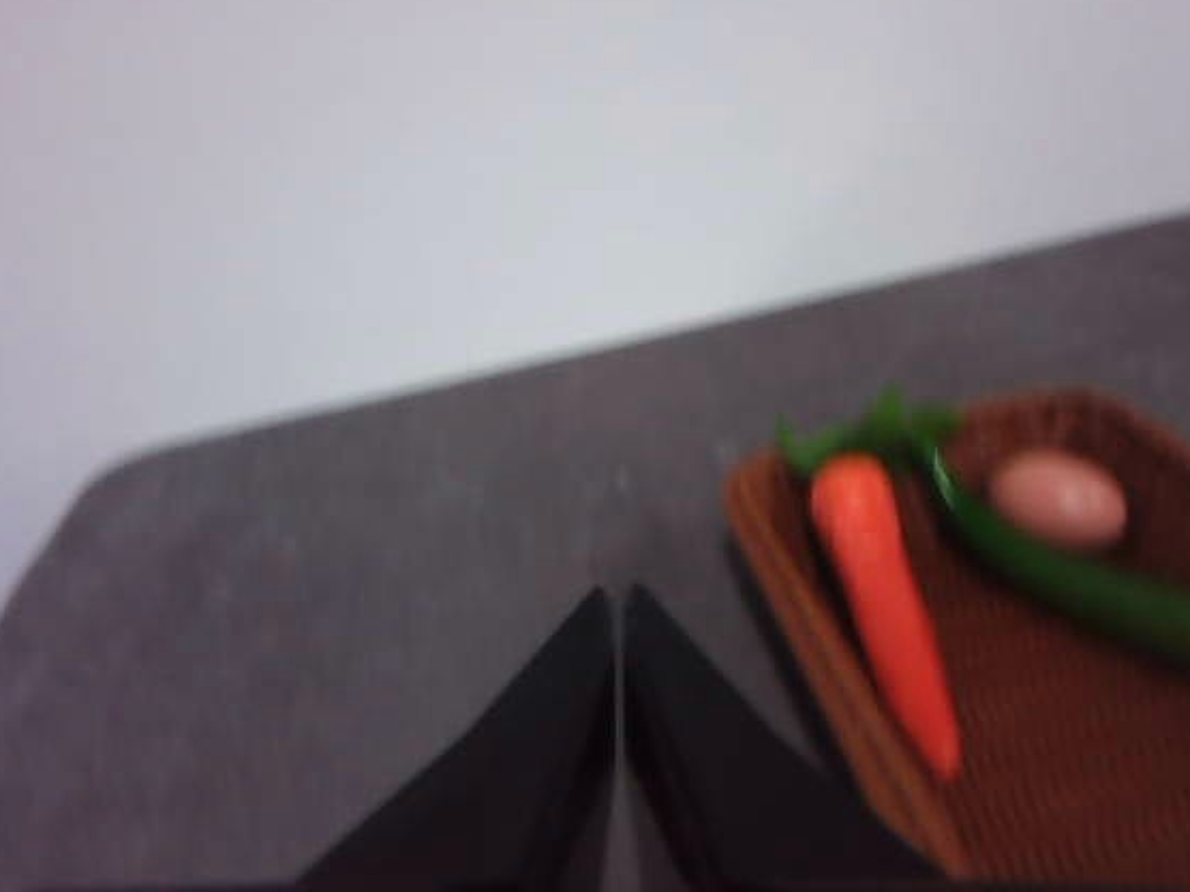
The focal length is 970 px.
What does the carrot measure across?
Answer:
2.8cm
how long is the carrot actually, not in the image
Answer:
13.4cm
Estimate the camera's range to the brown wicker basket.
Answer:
34.8cm
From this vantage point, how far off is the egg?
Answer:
42.9cm
